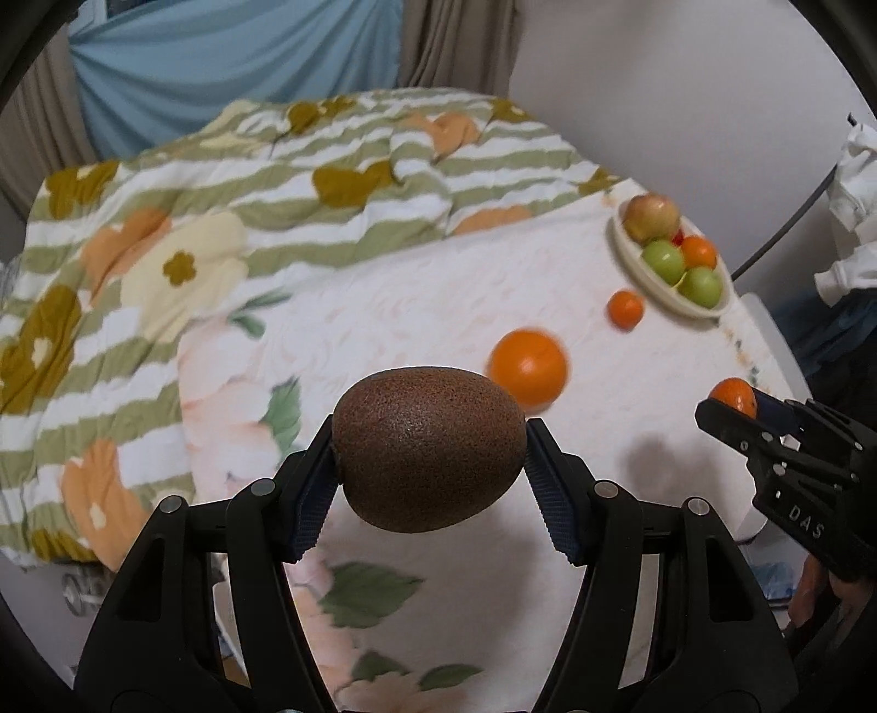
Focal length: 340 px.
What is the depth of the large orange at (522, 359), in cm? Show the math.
Actual size ≈ 5.4 cm
Edges: (501, 339), (559, 393)
Apparent size = √((559 − 501)² + (393 − 339)²) = 79 px
Distance = focal length × actual size / apparent size = 340 × 5.4 / 79 = 23.2 cm
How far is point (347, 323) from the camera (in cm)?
26.6
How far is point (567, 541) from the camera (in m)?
0.07
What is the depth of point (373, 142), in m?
0.72
